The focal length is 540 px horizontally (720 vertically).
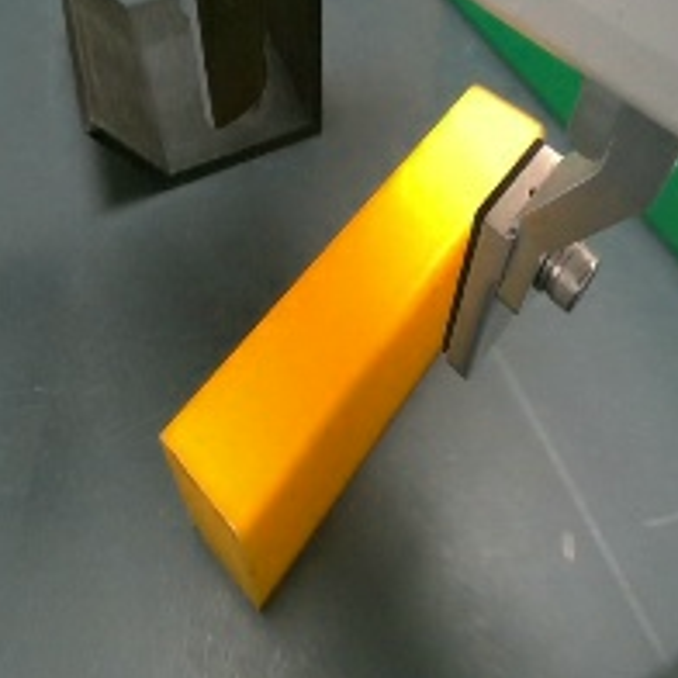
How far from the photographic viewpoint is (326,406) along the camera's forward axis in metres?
0.144

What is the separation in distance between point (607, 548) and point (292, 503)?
0.106 metres

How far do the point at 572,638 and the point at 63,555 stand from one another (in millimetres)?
161

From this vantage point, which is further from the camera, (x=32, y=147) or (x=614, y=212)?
(x=32, y=147)

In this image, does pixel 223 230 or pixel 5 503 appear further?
pixel 223 230

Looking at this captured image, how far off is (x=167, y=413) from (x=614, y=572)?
15.6cm

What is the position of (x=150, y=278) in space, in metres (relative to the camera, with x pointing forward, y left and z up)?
(0.225, 0.080, 0.019)

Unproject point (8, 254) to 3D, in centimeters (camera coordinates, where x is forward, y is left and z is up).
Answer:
(23.0, 14.6, 2.8)

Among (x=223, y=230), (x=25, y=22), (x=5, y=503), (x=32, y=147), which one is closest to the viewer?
(x=5, y=503)

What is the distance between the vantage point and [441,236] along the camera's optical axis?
0.559 ft

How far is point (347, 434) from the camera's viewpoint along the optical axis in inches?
6.27

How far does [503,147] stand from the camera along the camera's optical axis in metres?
0.188

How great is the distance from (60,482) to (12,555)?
0.86 inches

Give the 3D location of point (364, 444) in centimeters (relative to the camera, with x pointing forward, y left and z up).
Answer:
(17.9, -0.8, -2.6)

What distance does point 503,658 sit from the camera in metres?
0.164

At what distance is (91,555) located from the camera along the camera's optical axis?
17.4 cm

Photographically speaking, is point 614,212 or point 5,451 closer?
point 614,212

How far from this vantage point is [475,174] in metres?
0.183

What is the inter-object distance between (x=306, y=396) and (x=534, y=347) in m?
0.109

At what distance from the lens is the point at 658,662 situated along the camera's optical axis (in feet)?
0.541

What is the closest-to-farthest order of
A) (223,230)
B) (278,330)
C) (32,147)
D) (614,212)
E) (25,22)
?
(614,212) → (278,330) → (223,230) → (32,147) → (25,22)

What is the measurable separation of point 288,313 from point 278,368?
0.014 meters

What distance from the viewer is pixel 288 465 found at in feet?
0.448
